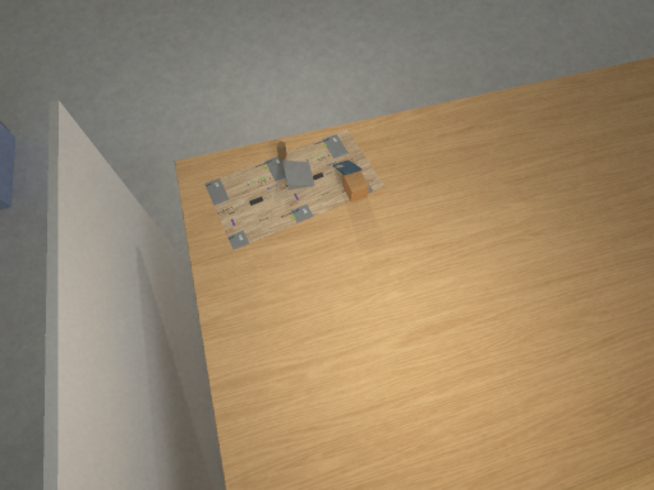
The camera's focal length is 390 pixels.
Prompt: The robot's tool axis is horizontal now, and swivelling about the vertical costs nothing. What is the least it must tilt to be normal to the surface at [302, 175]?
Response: 69°

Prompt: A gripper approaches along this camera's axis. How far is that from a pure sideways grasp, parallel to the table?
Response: 64°

